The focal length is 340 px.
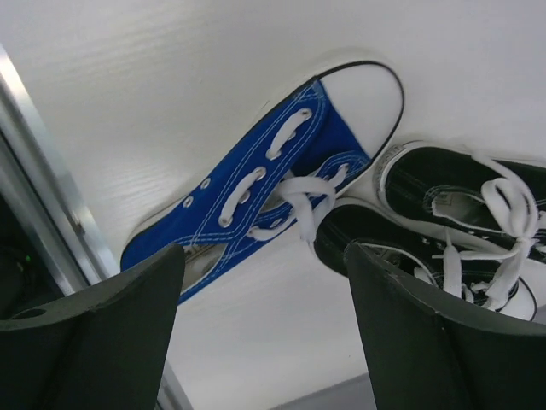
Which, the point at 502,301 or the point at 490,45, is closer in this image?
the point at 502,301

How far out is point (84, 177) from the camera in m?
0.248

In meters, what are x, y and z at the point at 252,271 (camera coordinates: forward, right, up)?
(0.299, -0.018, -0.057)

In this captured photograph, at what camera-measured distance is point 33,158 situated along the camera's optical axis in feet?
0.797

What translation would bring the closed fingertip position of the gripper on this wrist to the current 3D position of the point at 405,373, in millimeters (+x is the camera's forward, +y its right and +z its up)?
(-61, 39, -24)

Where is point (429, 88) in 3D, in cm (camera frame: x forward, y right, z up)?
(27.1, 12.8, 9.7)

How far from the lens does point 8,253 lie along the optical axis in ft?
0.782

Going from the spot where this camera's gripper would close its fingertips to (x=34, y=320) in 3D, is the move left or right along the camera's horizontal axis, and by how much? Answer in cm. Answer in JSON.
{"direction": "left", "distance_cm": 4.6}

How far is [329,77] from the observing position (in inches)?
8.70

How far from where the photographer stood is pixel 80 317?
0.071 metres

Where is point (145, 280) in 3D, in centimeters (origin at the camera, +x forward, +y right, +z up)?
(10.2, -3.9, -2.2)

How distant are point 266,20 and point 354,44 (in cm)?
6.8

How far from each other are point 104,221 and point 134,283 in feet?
0.621

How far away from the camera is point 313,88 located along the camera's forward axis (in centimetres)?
22.0

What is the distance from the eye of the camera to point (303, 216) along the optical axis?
0.220 m

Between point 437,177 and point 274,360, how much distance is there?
0.233 metres

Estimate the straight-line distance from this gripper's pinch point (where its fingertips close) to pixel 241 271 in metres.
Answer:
0.154

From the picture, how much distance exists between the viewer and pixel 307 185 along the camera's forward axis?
8.30 inches

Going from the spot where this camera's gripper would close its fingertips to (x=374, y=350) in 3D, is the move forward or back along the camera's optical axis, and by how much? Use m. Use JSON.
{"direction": "back", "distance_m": 0.036}

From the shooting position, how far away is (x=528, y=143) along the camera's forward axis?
304 mm

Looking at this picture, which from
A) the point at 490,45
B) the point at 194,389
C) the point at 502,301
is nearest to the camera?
the point at 502,301

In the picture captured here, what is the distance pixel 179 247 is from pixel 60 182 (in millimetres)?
163

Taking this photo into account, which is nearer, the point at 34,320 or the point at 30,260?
the point at 34,320

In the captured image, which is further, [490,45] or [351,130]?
[490,45]

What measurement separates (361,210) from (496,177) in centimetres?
10.2

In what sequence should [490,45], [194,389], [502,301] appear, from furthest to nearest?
1. [194,389]
2. [490,45]
3. [502,301]

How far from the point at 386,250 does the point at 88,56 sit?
245 millimetres
